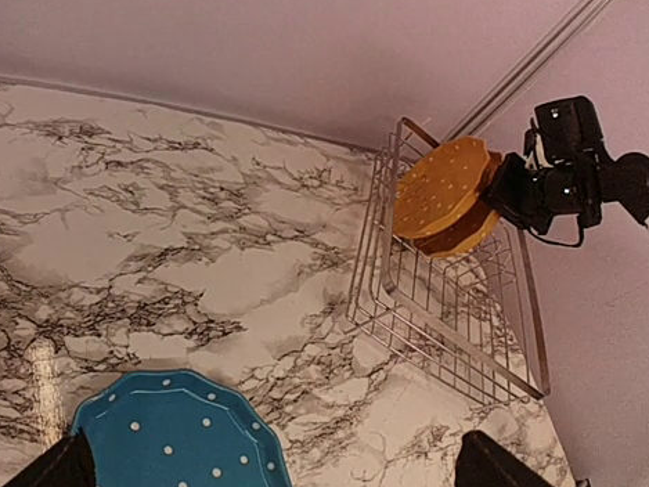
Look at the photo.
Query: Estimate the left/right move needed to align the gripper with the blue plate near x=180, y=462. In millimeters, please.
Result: 73 to the left
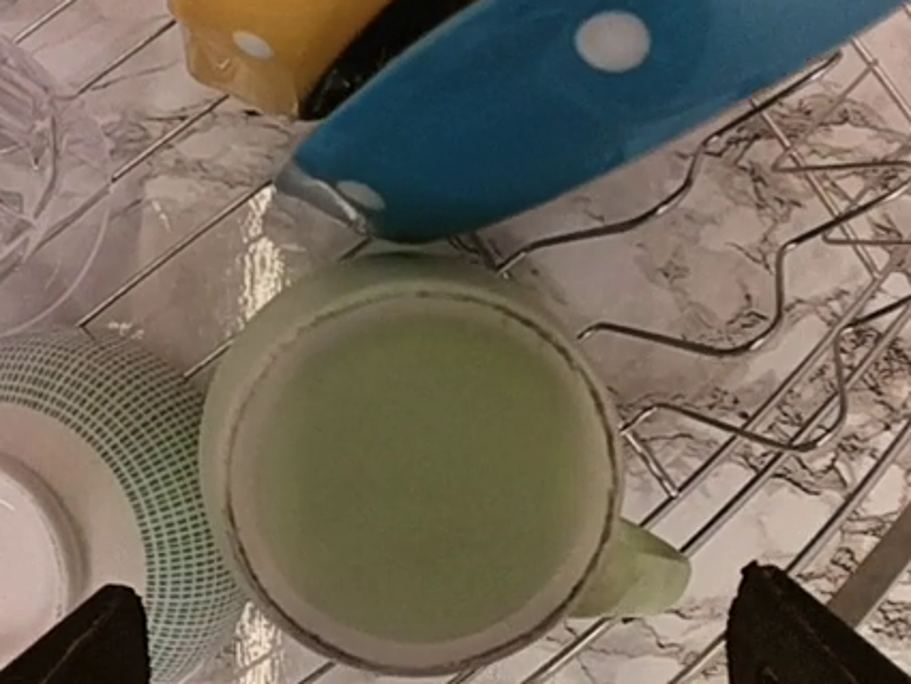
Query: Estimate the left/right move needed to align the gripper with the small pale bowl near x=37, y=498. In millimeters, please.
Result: 80 to the left
